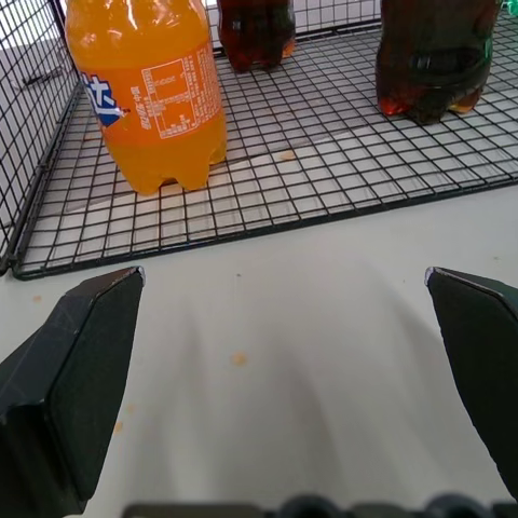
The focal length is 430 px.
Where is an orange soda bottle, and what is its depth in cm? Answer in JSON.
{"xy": [151, 94], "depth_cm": 19.3}
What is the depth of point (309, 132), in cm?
26.2
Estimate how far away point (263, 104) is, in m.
0.30
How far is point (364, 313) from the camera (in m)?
0.16
